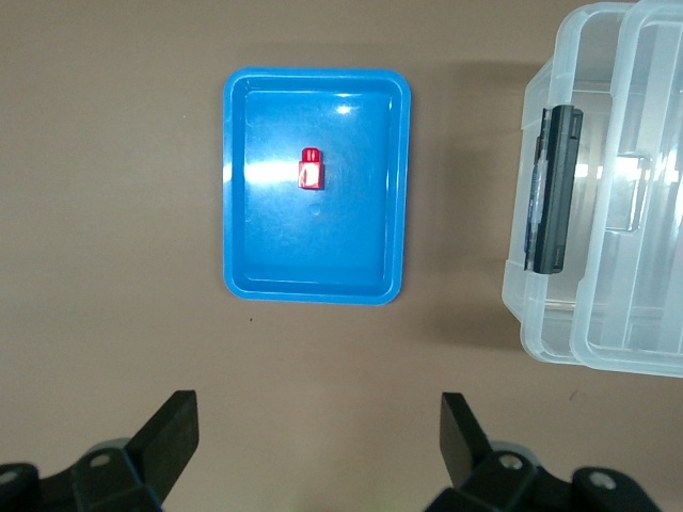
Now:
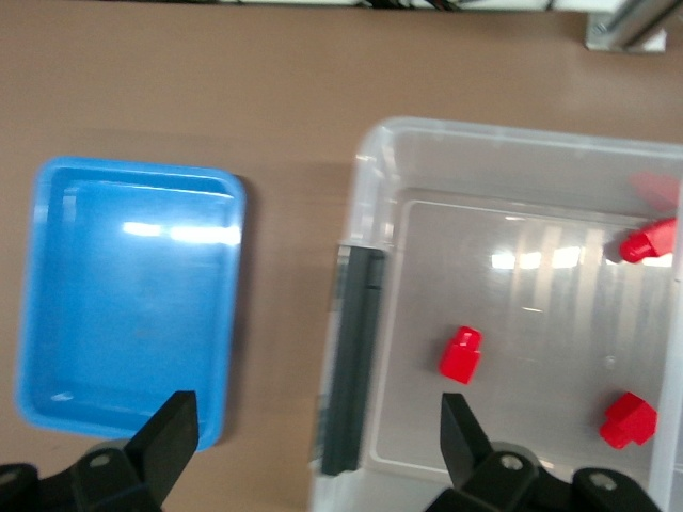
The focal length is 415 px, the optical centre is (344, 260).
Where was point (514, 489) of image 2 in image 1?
on the gripper
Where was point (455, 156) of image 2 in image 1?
[619, 36]
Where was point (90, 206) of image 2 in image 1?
[266, 113]
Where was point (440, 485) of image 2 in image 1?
[569, 313]
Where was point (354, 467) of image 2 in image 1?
[560, 268]
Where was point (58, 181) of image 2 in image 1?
[239, 92]
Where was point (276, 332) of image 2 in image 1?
[436, 206]
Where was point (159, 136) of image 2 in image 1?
[324, 46]
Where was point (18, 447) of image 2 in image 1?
[223, 320]
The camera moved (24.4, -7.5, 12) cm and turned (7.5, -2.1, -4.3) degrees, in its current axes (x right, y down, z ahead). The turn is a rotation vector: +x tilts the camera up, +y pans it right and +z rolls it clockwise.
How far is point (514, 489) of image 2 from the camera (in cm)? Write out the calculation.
Same point in image 1: it moves with the camera, so can't triangulate
Depth ≈ 9.4 cm
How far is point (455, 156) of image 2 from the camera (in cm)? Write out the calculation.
Same point in image 1: (619, 36)
Lens distortion: small
With the camera's turn undone = (619, 36) rotated by (-7.5, 2.1, 4.3) degrees = (639, 118)
Disparity in x = 639 - 455 = 184 px
Pixels from centre = 639 - 344 = 295 px
Depth = (focal length · move right - pixels from centre · move ahead) / disparity = (415 · 24.4 - 295 · 12) / 184 = (10126 - 3540) / 184 = 6586 / 184 = 35.8 cm
